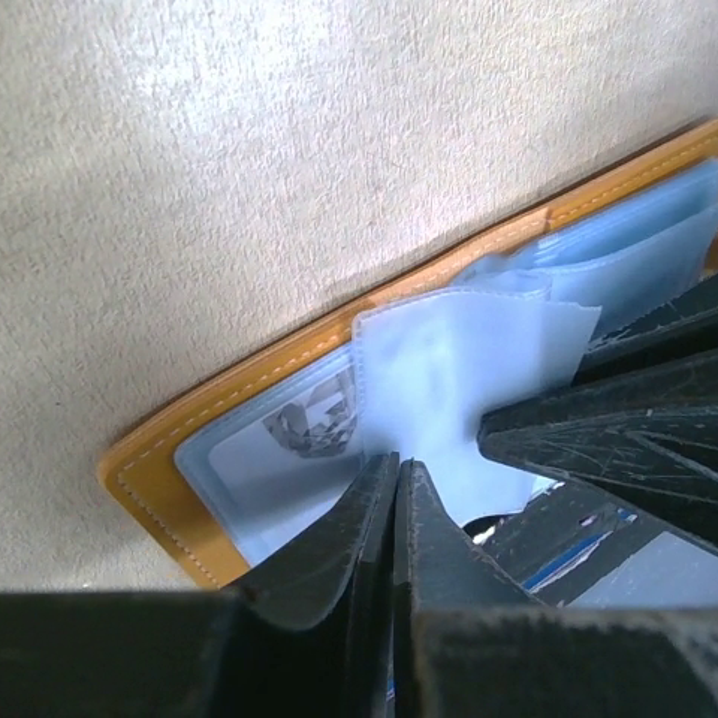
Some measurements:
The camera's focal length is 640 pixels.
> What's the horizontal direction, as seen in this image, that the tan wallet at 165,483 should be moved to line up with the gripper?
Right
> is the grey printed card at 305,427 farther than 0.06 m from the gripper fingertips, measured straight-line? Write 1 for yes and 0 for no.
0
